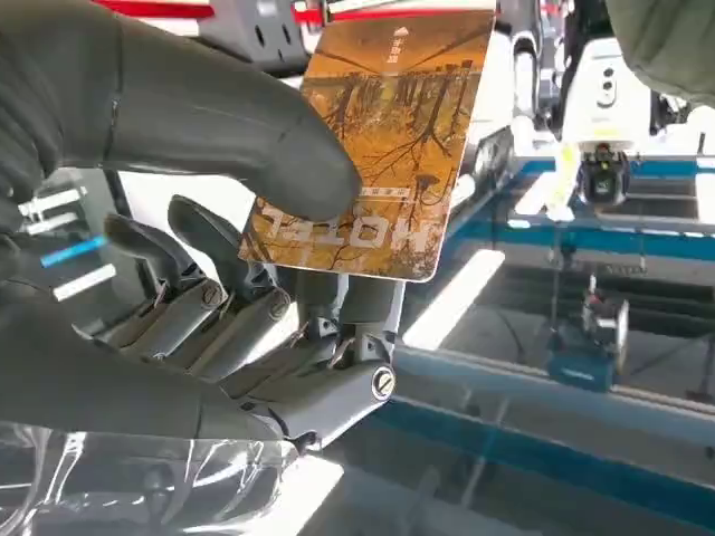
quick check: pixel 209,30 or pixel 96,283 closer to cam?
Should be pixel 209,30.
which is deeper pixel 574,451 or pixel 489,152
Pixel 489,152 is deeper.
Calculate the distance from pixel 485,303 to pixel 96,283. I need it in m.
approx 2.65 m
Which object has the greater depth, pixel 540,390 or pixel 485,303?
Pixel 485,303 is further.
Checking: how far is pixel 495,428 from my camera right now (m)?
Roughly 2.04 m from the viewpoint.
